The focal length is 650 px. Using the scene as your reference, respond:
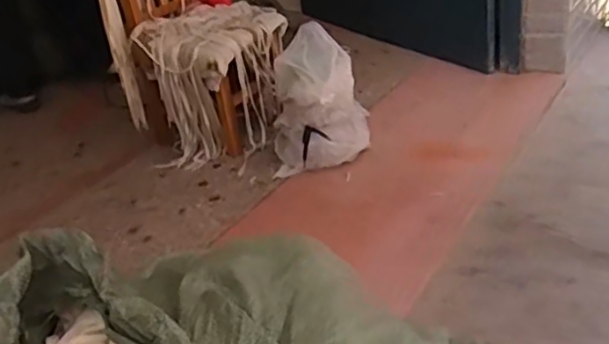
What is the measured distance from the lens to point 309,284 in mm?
614

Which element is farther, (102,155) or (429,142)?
(102,155)

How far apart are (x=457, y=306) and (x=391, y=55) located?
155.6 centimetres

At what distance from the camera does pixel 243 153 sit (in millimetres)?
1888

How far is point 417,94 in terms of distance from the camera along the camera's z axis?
87.42 inches

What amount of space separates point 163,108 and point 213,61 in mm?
341

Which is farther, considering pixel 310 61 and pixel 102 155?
pixel 102 155

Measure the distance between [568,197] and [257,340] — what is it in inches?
49.13

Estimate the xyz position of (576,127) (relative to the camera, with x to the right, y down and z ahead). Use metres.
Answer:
(0.791, -0.131, 1.879)

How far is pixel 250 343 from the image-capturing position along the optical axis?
537 mm

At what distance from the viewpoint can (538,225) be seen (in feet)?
4.750

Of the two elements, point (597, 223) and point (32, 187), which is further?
point (32, 187)

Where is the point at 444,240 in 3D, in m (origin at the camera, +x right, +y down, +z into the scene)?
(0.304, 0.149, 1.409)

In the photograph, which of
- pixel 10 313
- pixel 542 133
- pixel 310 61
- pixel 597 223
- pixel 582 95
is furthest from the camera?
pixel 582 95

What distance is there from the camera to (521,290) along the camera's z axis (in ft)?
4.134

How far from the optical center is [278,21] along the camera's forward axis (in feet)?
6.377

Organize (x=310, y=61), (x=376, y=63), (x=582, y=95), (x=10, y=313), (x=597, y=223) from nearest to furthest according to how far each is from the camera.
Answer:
(x=10, y=313) < (x=597, y=223) < (x=310, y=61) < (x=582, y=95) < (x=376, y=63)

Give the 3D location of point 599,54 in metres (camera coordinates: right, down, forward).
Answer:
(1.114, -0.444, 2.429)

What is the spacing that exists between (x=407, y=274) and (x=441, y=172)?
44.0 centimetres

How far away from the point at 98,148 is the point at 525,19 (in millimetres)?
1495

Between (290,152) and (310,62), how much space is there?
260 mm

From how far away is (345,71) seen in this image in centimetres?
170.0

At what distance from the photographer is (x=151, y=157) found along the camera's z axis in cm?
198.8
